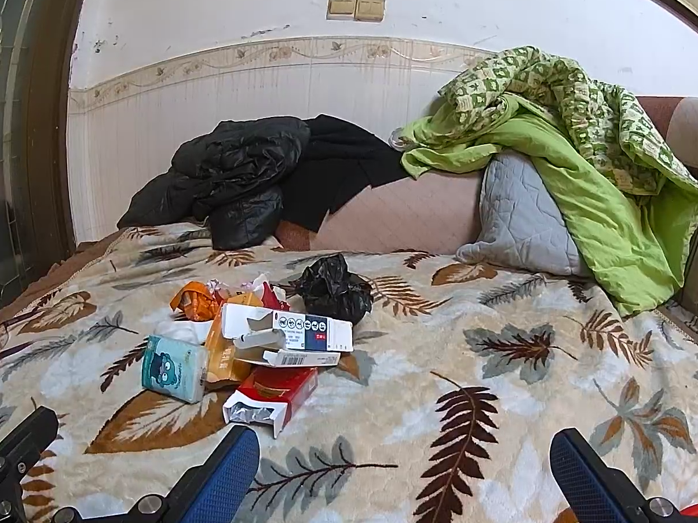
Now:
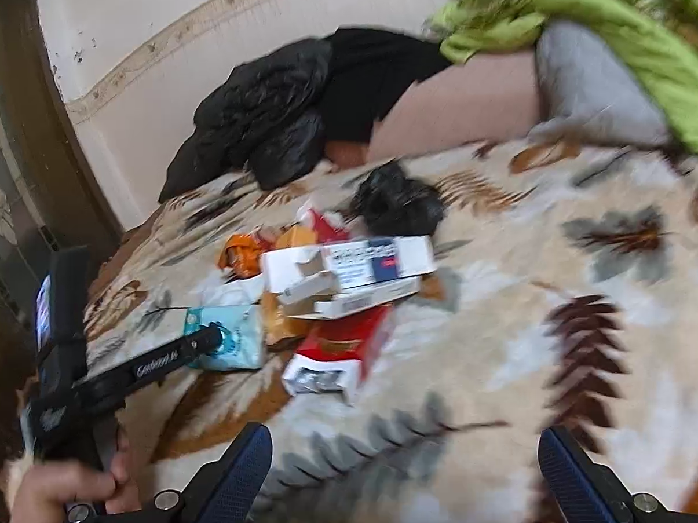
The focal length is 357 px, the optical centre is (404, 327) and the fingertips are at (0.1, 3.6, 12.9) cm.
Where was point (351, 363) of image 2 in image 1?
[282, 405]
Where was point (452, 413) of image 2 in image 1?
[355, 455]
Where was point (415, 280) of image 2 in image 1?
[337, 355]
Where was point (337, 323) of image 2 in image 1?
[276, 372]
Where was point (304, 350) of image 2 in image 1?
[243, 389]
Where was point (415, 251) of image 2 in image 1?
[341, 332]
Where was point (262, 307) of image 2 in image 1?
[205, 350]
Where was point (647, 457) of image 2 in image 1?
[510, 502]
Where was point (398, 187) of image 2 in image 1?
[339, 278]
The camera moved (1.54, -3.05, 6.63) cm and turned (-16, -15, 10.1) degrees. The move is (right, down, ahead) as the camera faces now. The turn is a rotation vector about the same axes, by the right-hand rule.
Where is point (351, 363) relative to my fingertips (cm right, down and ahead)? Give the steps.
Match in image 1: (282, 405)
Lens distortion: too large to triangulate
Estimated depth ≈ 23.6 cm
Right of the camera = (x − centre x) × depth / focal length = (351 − 404) × 23.6 / 357 = -3.5 cm
Down from the camera = (y − centre y) × depth / focal length = (363 − 327) × 23.6 / 357 = 2.4 cm
Offset = (right, down, depth) − fingertips = (-3.5, 2.4, 23.6) − (0.1, 3.6, 12.9) = (-3.6, -1.2, 10.7) cm
Between the fingers? no
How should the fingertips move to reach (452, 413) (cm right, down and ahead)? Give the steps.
Match in image 1: (355, 455)
Lens distortion: too large to triangulate
Estimated depth ≈ 21.2 cm
Right of the camera ≈ 2.9 cm
Down from the camera ≈ 5.3 cm
Offset = (right, down, depth) − fingertips = (2.9, 5.3, 21.2) − (0.1, 3.6, 12.9) = (2.8, 1.7, 8.3) cm
Between the fingers? no
